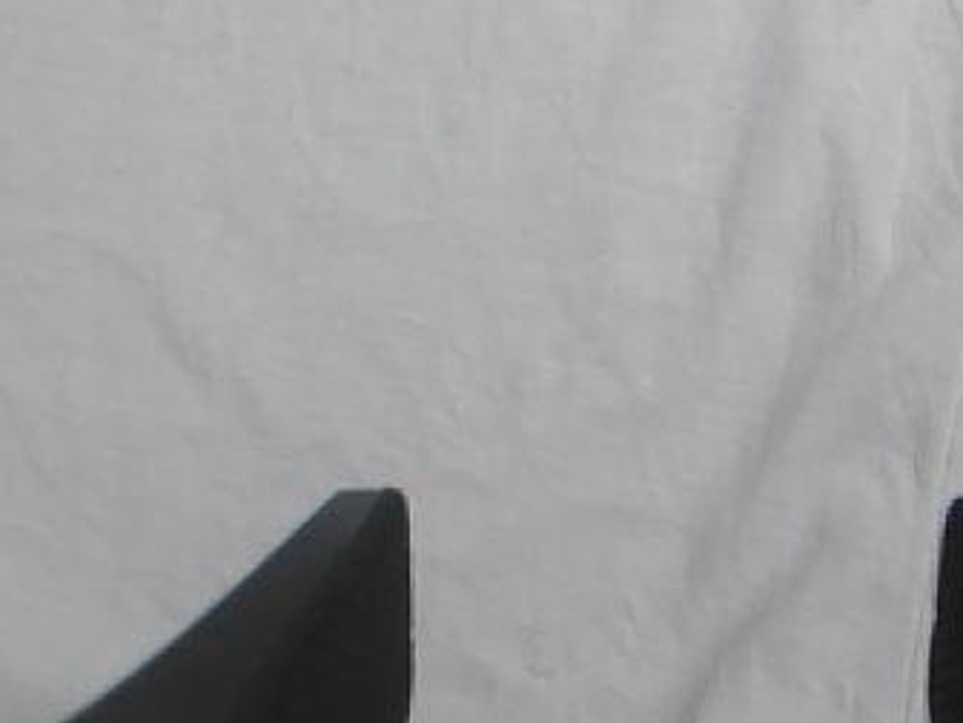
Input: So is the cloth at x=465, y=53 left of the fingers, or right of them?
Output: left
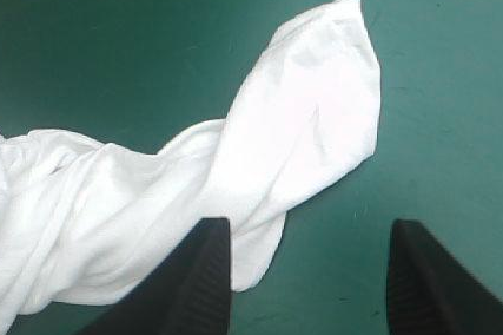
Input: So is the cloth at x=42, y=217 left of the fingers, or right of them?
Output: left
